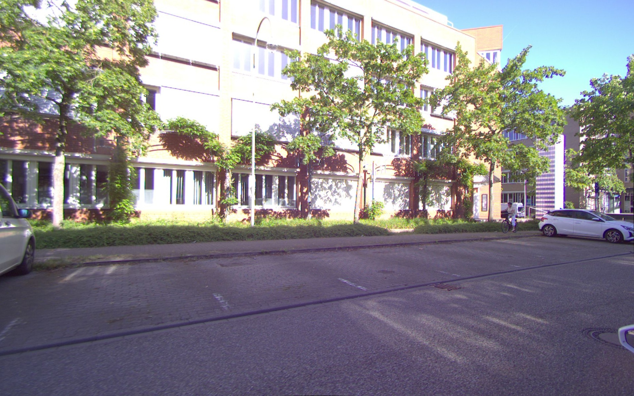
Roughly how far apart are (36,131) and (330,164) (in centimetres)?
1409

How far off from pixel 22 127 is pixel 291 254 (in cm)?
1230

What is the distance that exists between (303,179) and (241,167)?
3732 mm

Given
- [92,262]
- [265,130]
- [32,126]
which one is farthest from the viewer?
[265,130]

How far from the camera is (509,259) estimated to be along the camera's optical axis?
9.33 meters

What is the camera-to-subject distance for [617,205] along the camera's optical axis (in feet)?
174

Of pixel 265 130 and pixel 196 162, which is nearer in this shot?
pixel 196 162

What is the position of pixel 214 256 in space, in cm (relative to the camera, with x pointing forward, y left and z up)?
(857, 276, -144)

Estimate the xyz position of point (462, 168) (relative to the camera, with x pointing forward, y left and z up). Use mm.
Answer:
(25333, -11146, 2422)

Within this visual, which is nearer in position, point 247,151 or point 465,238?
point 465,238

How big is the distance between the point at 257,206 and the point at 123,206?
640cm

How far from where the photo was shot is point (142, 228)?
10.6 m

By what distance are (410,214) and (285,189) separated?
9988 millimetres

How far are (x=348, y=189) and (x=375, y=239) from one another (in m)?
9.23

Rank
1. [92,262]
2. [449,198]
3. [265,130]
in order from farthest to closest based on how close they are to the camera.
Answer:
[449,198] > [265,130] > [92,262]

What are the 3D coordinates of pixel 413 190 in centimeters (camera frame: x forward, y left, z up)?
(2377, -691, 69)

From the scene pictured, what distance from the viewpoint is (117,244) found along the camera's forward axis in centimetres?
977

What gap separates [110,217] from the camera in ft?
46.3

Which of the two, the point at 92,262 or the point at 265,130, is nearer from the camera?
the point at 92,262

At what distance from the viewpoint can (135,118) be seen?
10446mm

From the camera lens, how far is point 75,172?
45.7 feet

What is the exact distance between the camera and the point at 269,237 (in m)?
12.3

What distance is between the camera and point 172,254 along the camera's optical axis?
324 inches
